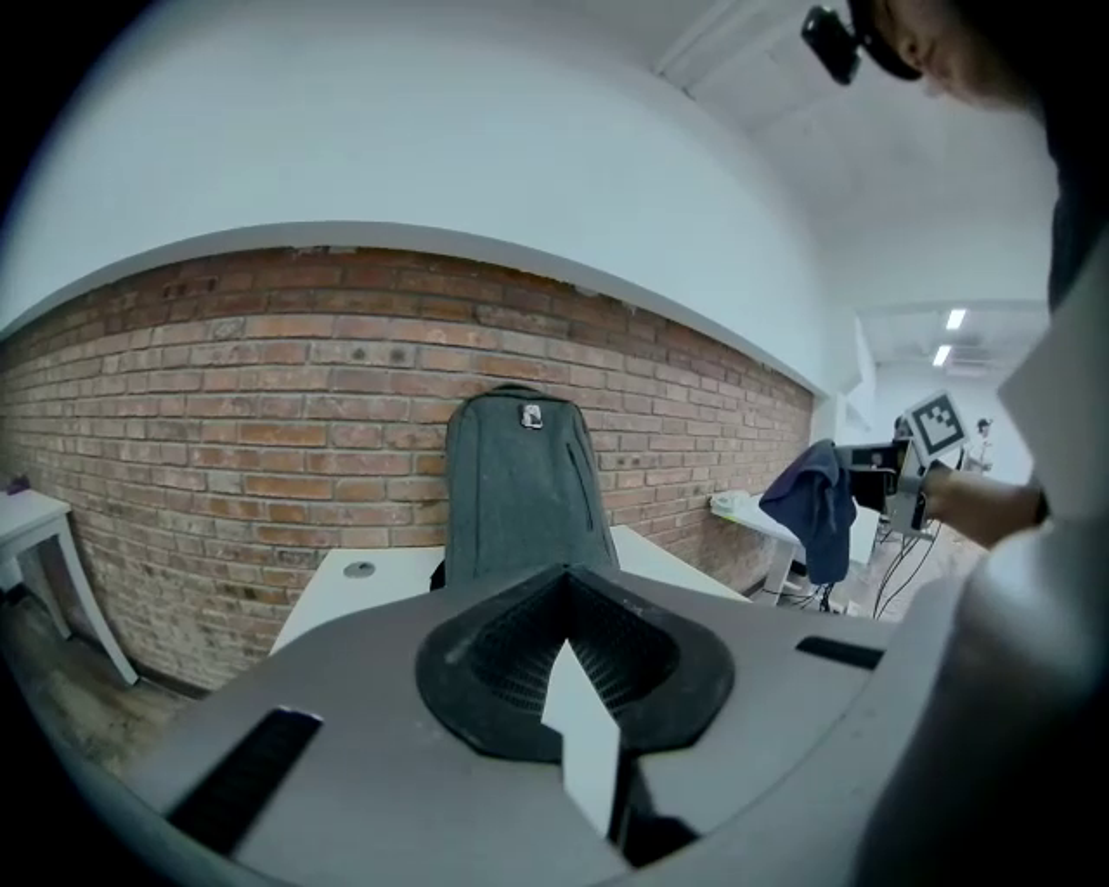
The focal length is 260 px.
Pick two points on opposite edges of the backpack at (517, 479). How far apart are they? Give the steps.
Physical size ≈ 26.3 cm
Opposite edges: (448, 487), (596, 472)
Size in the image = √((596 - 448)² + (487 - 472)²) = 149 px
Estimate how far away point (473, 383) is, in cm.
56.8
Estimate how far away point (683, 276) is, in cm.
60.6
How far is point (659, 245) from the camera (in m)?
0.559
